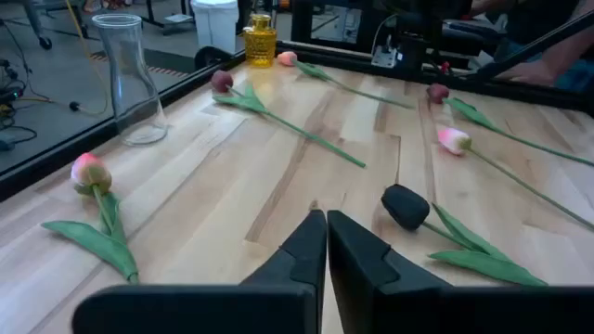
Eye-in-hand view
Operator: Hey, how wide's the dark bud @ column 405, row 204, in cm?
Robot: 4 cm
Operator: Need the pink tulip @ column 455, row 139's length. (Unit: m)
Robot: 0.05 m
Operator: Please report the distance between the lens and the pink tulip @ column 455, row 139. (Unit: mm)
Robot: 411 mm
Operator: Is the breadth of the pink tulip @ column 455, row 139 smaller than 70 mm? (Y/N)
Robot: Y
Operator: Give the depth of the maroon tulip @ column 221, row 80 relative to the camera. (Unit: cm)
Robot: 51 cm
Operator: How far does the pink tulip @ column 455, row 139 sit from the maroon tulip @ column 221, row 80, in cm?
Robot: 38 cm
